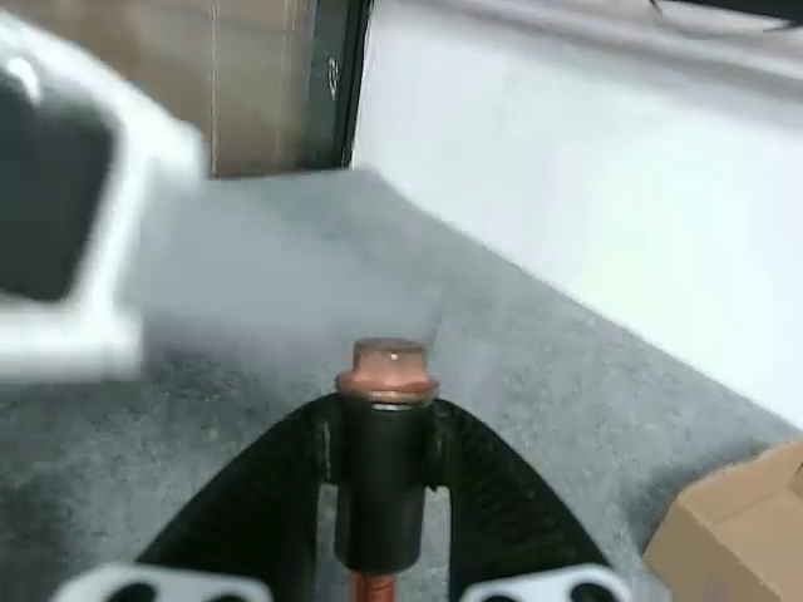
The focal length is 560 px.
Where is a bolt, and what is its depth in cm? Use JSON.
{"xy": [387, 368], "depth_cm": 11.8}
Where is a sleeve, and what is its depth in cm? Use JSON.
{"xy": [377, 496], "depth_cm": 11.6}
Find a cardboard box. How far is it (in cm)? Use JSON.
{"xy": [740, 532], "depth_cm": 33.5}
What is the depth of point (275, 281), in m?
0.502
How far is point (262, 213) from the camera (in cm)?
62.4
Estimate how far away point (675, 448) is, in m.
0.398
